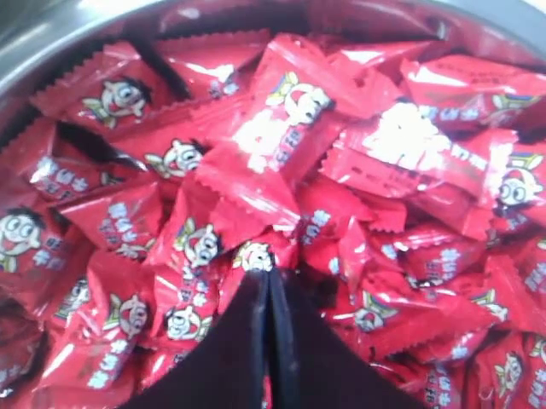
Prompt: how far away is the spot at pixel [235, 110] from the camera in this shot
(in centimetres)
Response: 11.1

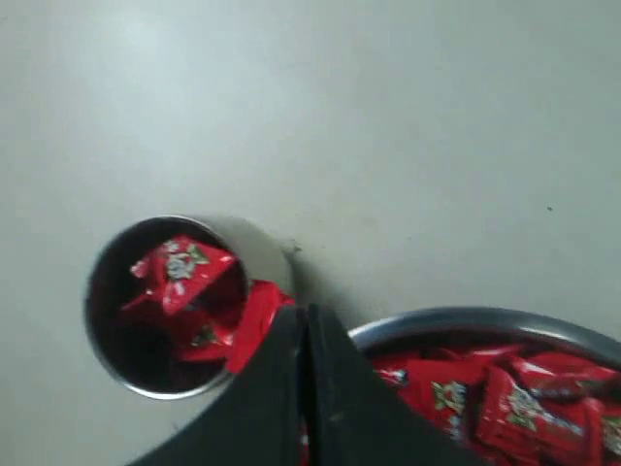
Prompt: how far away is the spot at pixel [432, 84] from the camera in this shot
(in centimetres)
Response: 24.3

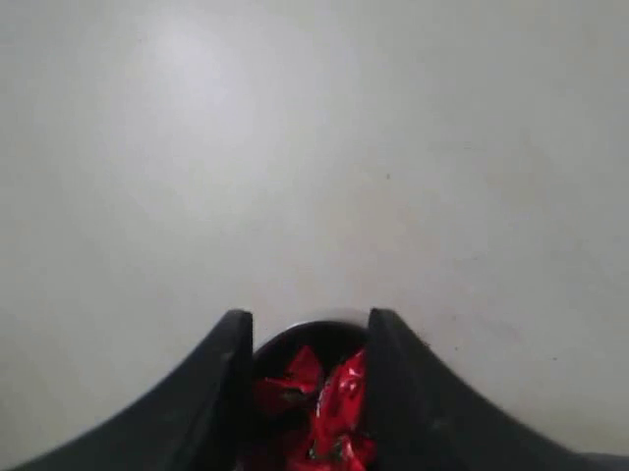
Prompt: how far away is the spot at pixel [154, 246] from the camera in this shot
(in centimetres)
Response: 26.8

